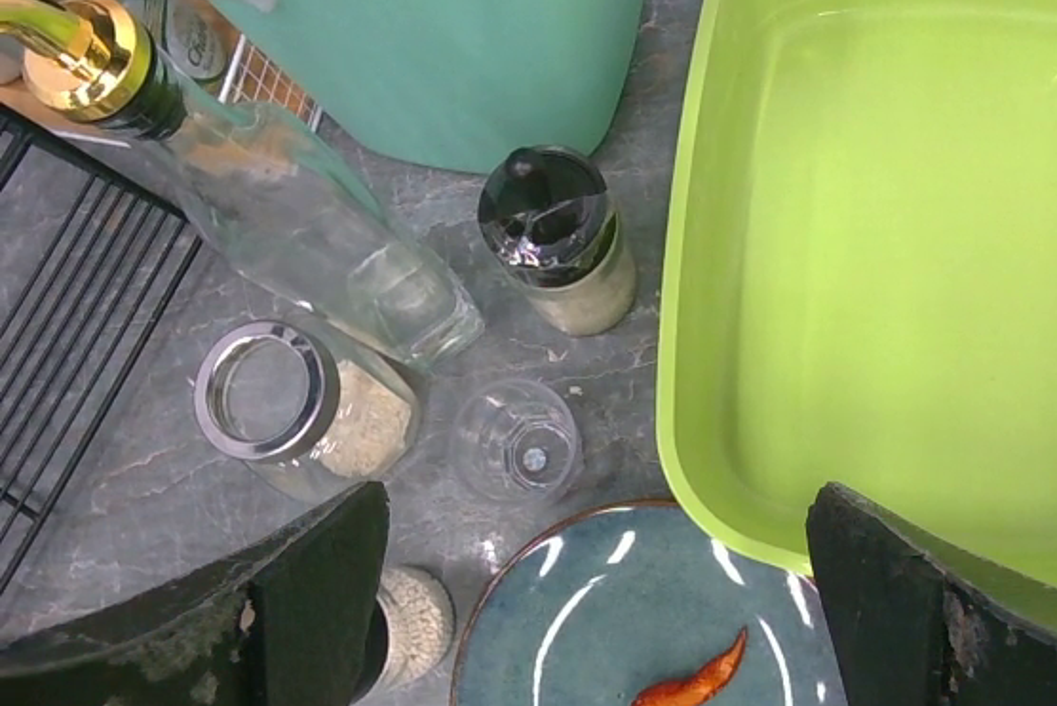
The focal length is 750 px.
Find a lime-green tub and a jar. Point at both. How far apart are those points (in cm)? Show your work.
Lime-green tub: pixel (940, 276), depth: about 41.3 cm
Jar: pixel (297, 402), depth: about 35.0 cm
Gap in the image plane: about 34.0 cm
Depth gap = 41.3 - 35.0 = 6.3 cm
Total distance = sqrt(gap in the image plane^2 + depth gap^2) = sqrt(34.0^2 + 6.3^2) = 34.6 cm
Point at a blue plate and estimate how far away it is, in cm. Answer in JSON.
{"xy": [622, 600], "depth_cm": 40.2}
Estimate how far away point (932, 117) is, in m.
0.429
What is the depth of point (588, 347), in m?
0.440
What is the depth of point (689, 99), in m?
0.368
